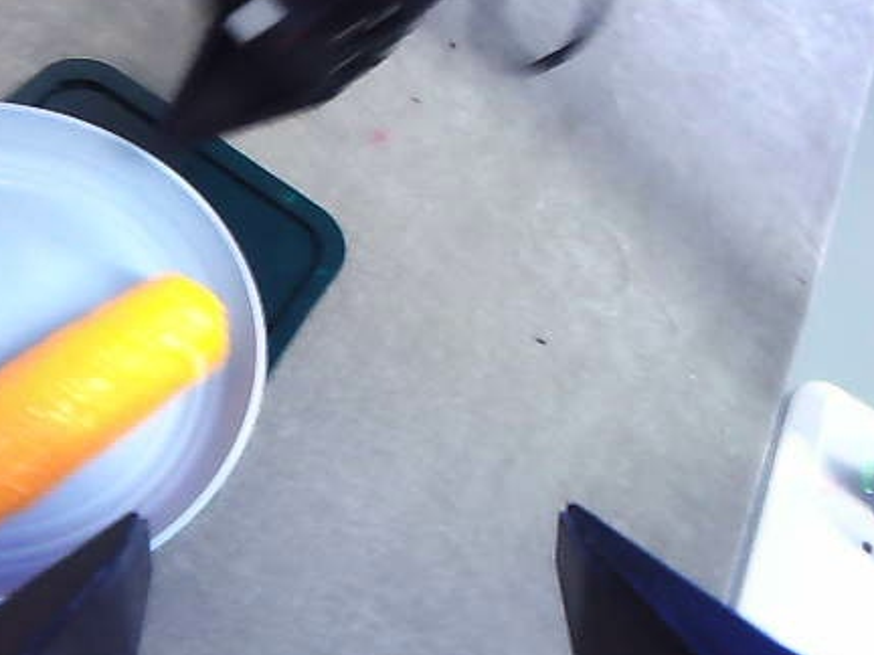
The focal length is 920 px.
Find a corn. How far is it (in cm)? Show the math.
Position in the image: (49, 415)
Edge pixels: (8, 362), (83, 466)
Apparent span = √((83 − 8)² + (466 − 362)²) = 128 px
Actual span ≈ 4.6 cm
Depth = focal length × actual span / apparent span = 920 × 4.6 / 128 = 33.1 cm
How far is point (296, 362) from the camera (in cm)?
40.9
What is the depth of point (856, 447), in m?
0.49
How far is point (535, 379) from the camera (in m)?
0.45
